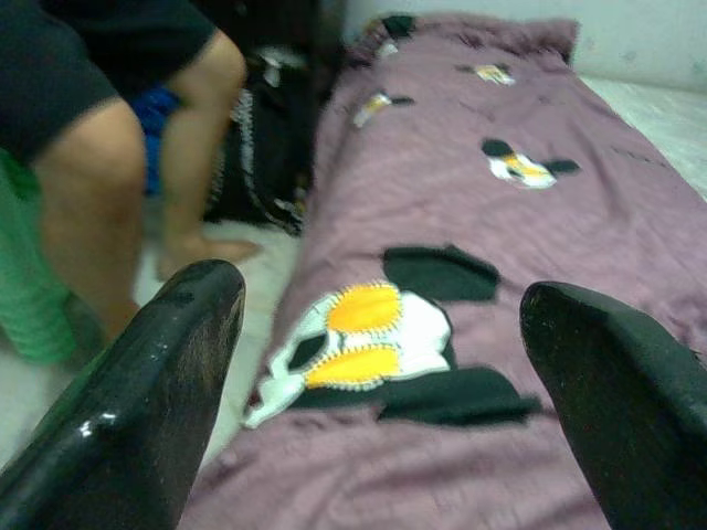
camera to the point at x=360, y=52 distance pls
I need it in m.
1.250 m, roughly.
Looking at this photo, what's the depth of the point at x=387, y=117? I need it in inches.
29.6 in, roughly.
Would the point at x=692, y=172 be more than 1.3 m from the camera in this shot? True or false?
false
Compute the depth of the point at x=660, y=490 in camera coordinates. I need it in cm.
I'd say 6.0 cm.
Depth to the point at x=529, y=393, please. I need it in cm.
About 29.4 cm from the camera.
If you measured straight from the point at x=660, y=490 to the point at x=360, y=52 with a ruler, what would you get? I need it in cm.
About 134.3 cm apart.
